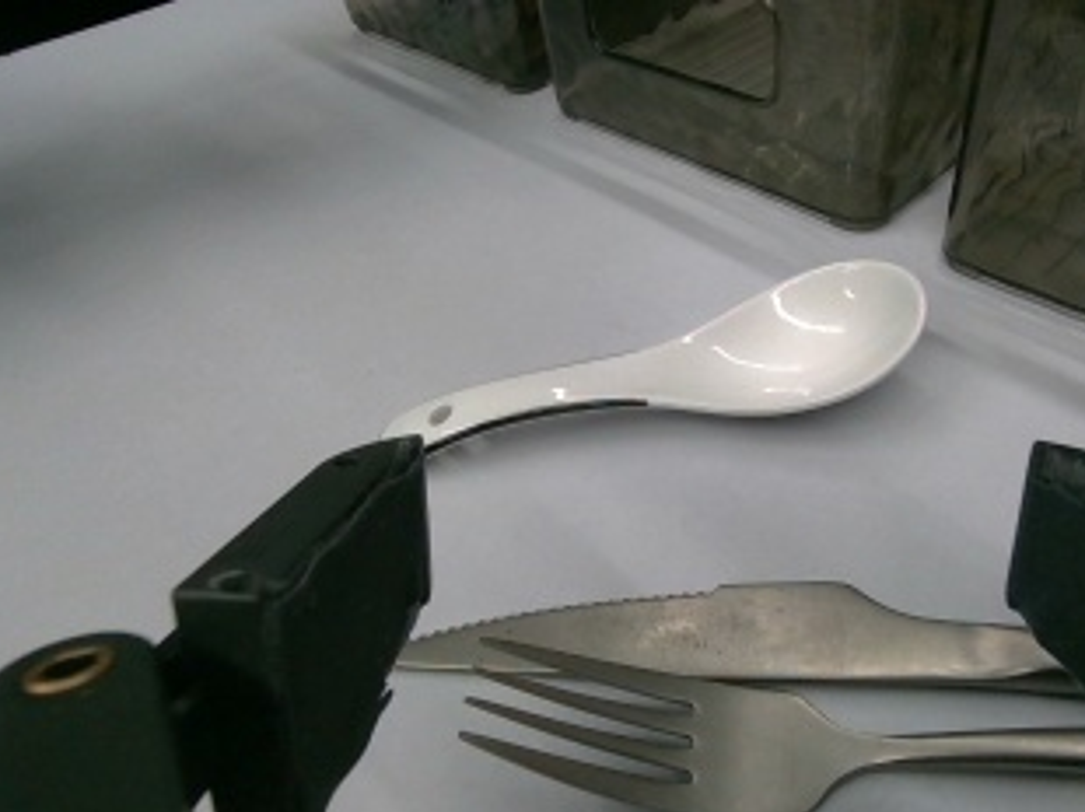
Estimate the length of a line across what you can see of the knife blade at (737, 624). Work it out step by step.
Real size ≈ 1.8 cm
Endpoints: (736, 677), (739, 586)
Size in the image = √((739 − 736)² + (677 − 586)²) = 91 px
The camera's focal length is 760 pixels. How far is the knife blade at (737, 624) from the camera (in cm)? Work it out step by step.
Depth = focal length × real size ÷ size in the image = 760 × 1.8 ÷ 91 = 15.0 cm
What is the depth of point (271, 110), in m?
0.347
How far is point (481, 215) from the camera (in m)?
0.260
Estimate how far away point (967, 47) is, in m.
0.211
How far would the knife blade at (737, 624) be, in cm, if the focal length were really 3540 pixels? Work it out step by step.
Depth = focal length × real size ÷ size in the image = 3540 × 1.8 ÷ 91 = 70.0 cm
